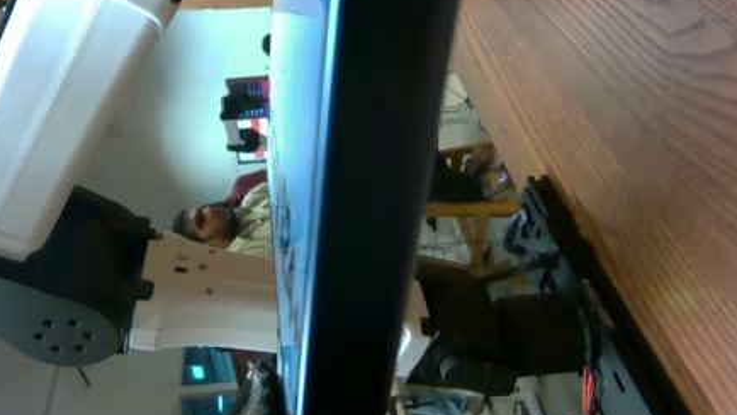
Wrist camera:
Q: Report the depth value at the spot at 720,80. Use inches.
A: 13.0 in, roughly.
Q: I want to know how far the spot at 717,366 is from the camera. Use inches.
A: 13.8 in, roughly.
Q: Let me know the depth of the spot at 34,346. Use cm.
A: 28.9 cm, roughly.
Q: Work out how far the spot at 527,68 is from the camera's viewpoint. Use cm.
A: Roughly 56.6 cm.
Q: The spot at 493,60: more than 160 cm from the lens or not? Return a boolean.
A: false
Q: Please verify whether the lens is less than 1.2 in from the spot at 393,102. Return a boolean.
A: false
